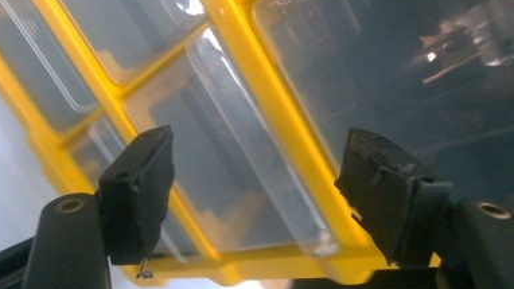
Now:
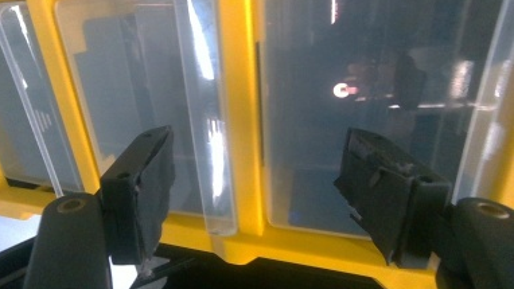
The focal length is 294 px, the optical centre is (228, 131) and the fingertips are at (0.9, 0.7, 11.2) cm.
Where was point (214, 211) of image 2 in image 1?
[305, 233]
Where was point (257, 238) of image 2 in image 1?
[363, 250]
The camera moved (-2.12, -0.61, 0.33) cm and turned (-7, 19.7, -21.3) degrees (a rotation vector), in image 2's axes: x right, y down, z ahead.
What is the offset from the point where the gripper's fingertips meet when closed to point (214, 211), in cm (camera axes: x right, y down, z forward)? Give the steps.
In image 1: (305, 233)
Lens distortion: small
Without the rotation = (305, 233) rotated by (7, -19.7, 21.3) degrees = (170, 196)
Parallax in x = 170 - 214 = -44 px
Pixels from centre = 170 - 228 = -58 px
Depth = (focal length · move right - pixels from centre · move ahead) / parallax = (294 · (-2.12) - (-58) · 0.33) / (-44) = (-623.28 - (-19.14)) / (-44) = -604.14 / (-44) = 13.7 cm
Right of the camera = (x - centre x) · depth / focal length = (214 - 228) · 13.7 / 294 = -0.7 cm
Down from the camera = (y - centre y) · depth / focal length = (211 - 131) · 13.7 / 294 = 3.7 cm
From the fingertips = (right, down, depth) - fingertips = (-0.7, 3.7, 13.7) - (0.9, 0.7, 11.2) = (-1.6, 3.0, 2.5) cm
Would the fingertips close on that exact spot? no
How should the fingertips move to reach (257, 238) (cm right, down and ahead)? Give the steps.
In image 1: (363, 250)
Lens distortion: small
Without the rotation = (363, 250) rotated by (7, -19.7, 21.3) degrees = (213, 223)
Parallax in x = 213 - 257 = -44 px
Pixels from centre = 213 - 228 = -15 px
Depth = (focal length · move right - pixels from centre · move ahead) / parallax = (294 · (-2.12) - (-15) · 0.33) / (-44) = (-623.28 - (-4.95)) / (-44) = -618.33 / (-44) = 14.1 cm
Right of the camera = (x - centre x) · depth / focal length = (257 - 228) · 14.1 / 294 = 1.4 cm
Down from the camera = (y - centre y) · depth / focal length = (238 - 131) · 14.1 / 294 = 5.1 cm
From the fingertips = (right, down, depth) - fingertips = (1.4, 5.1, 14.1) - (0.9, 0.7, 11.2) = (0.5, 4.4, 2.9) cm
Would the fingertips close on that exact spot? no
